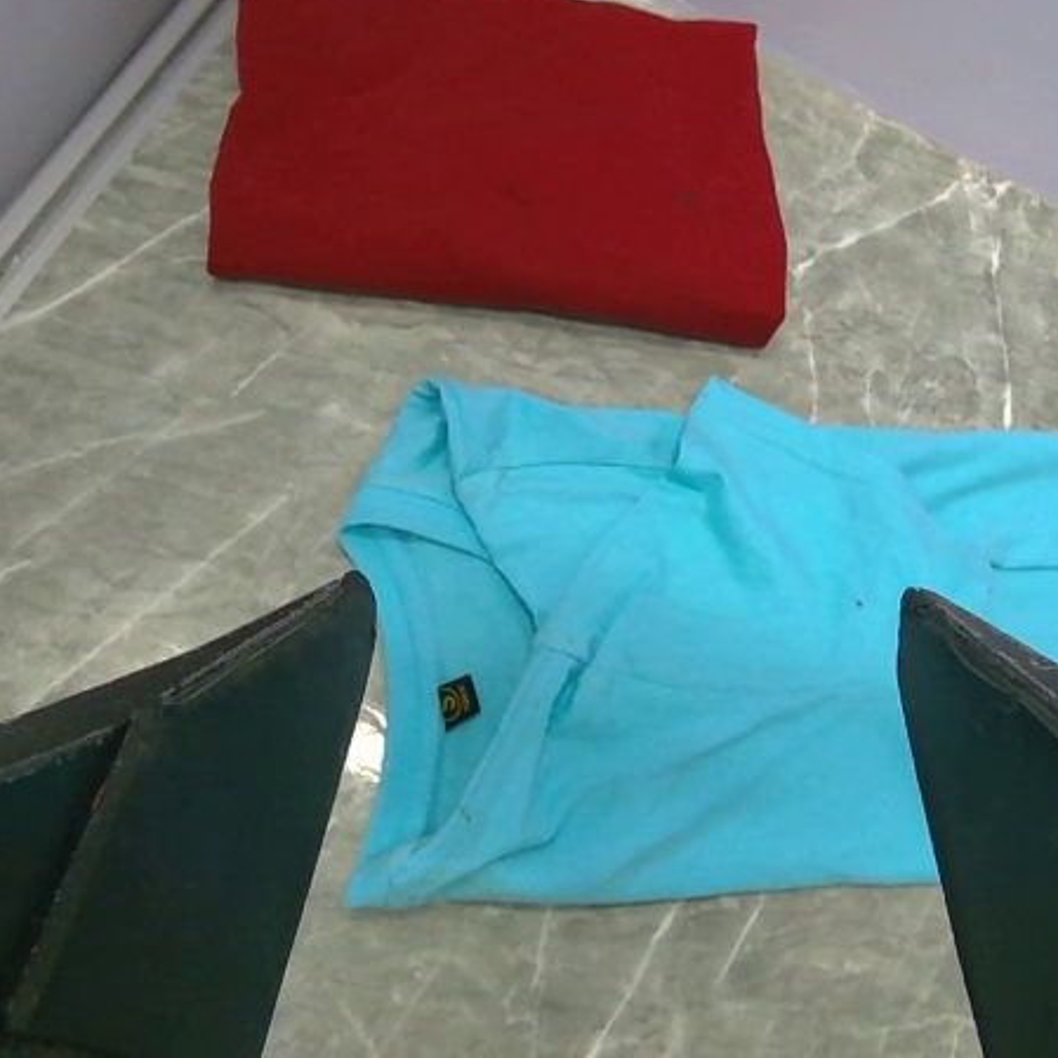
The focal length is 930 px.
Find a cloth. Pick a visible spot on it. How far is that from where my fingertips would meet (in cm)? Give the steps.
Where the fingertips would meet: pixel (631, 608), depth: about 14.9 cm
Cloth: pixel (663, 592), depth: about 40.9 cm
Ahead = object depth - fingertip depth = 40.9 - 14.9 = 26.0 cm
Right of the fingertips: about 0.4 cm
Down from the fingertips: about 2.4 cm
Straight-line distance = sqrt(ahead^2 + right^2 + down^2) = sqrt(26.0^2 + 0.4^2 + 2.4^2) = 26.1 cm
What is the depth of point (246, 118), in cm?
41.1
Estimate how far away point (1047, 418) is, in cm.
54.1
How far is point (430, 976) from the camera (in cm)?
33.1
